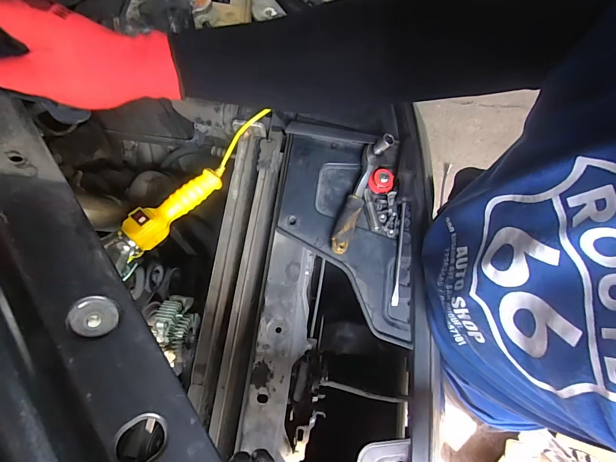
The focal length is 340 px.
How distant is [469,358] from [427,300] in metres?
0.09

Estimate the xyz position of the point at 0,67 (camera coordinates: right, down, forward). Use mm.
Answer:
(-237, -126, 264)

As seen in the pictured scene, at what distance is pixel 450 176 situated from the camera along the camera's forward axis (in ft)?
5.15

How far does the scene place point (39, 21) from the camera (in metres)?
0.25

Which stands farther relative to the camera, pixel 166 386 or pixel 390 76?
pixel 390 76

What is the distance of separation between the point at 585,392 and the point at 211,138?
2.456 ft

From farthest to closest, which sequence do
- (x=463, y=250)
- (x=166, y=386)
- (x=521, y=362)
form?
(x=463, y=250), (x=521, y=362), (x=166, y=386)

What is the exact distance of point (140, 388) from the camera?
0.731 ft

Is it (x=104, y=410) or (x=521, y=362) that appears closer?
(x=104, y=410)

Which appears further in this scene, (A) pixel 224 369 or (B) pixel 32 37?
(A) pixel 224 369

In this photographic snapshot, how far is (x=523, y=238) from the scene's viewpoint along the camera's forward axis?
0.27 meters

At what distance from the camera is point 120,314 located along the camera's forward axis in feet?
0.79

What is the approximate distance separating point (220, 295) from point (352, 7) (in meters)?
0.36

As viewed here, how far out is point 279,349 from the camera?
45.0 cm

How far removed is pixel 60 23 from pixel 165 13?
0.22 m

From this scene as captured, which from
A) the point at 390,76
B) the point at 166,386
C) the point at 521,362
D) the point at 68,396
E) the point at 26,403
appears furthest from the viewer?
the point at 390,76

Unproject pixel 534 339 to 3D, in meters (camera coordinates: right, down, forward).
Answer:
(0.182, 0.087, 0.275)

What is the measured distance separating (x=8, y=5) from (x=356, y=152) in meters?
0.41

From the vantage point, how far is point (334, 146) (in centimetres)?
53.4

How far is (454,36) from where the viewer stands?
30.2 centimetres

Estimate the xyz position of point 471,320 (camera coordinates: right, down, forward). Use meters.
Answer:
(0.165, 0.090, 0.346)

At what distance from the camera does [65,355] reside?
0.21 metres

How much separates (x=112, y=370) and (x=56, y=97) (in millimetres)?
213
